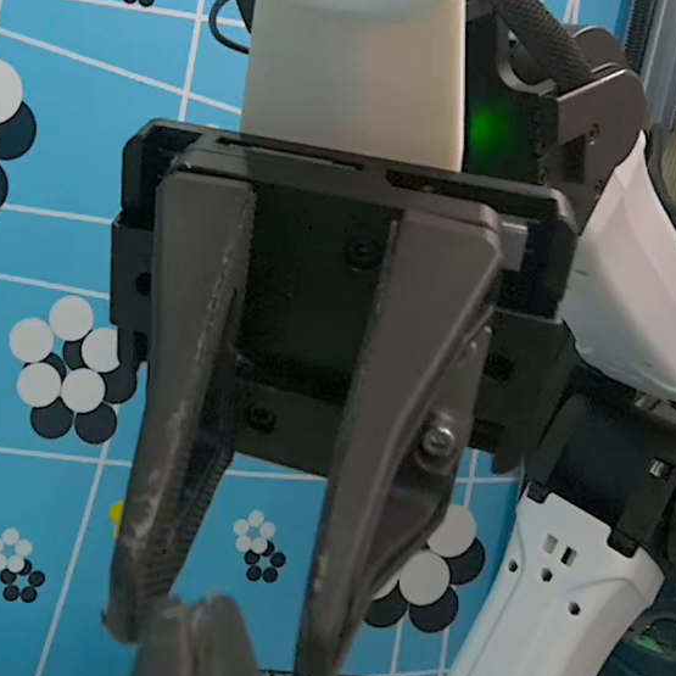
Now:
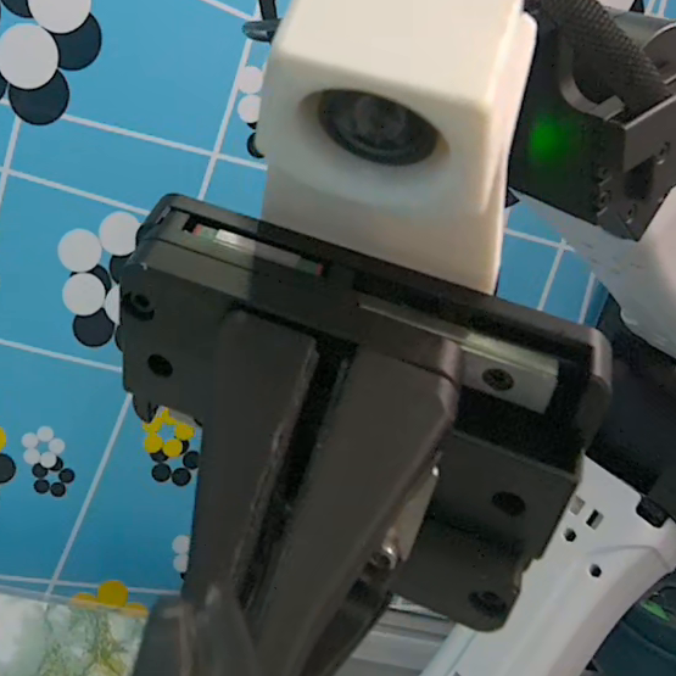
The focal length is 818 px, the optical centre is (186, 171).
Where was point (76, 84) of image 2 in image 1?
[14, 173]
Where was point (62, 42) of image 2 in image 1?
out of view
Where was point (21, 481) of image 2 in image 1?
out of view
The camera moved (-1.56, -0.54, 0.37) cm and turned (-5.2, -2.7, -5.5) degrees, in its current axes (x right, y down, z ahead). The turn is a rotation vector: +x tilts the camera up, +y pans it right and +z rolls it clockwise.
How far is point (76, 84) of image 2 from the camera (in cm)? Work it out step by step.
In image 1: (14, 173)
Lens distortion: small
Corrected for the turn = (14, 173) rotated by (5.2, 2.7, 5.5) degrees = (57, 84)
Disparity in x = 57 - 76 = -19 px
Pixels from centre = 57 - 186 = -129 px
Depth = (focal length * move right - pixels from centre * move ahead) / disparity = (818 * (-1.56) - (-129) * 0.37) / (-19) = (-1276.08 - (-47.73)) / (-19) = -1228.35 / (-19) = 64.6 cm
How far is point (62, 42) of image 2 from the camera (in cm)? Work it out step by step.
In image 1: out of view, so can't triangulate
Depth by eye: about 62.7 cm
